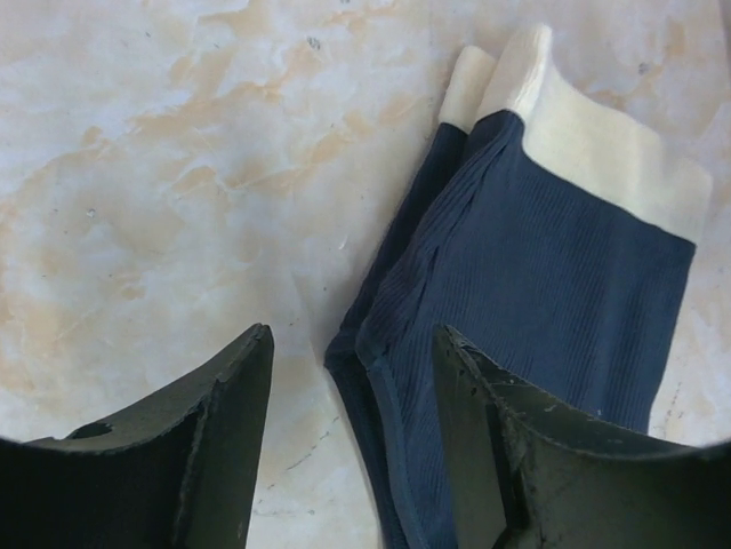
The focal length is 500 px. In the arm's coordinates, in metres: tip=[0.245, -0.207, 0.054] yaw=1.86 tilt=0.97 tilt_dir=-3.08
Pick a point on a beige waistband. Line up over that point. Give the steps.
Beige waistband: at (586, 142)
Going straight down, the gripper lands at: (317, 332)
Gap right in the picture ≈ 0.118 m
Gap up in the picture ≈ 0.083 m
Picture right, in the arm's axes = (cos(yaw), sin(yaw)) = (cos(1.86), sin(1.86)) = (-0.285, 0.958)
Picture up, in the arm's axes = (-sin(yaw), cos(yaw)) = (-0.958, -0.285)
Move = gap right · picture right + gap up · picture up = 0.118 · (-0.285, 0.958) + 0.083 · (-0.958, -0.285) = (-0.113, 0.089) m
Goal = tip + move = (0.245, -0.207) + (-0.113, 0.089) = (0.132, -0.118) m
Distance to move = √((-0.113)² + 0.089²) = 0.144 m
Already lined up (within 0.02 m)? 0.144 ≥ 0.02, so no
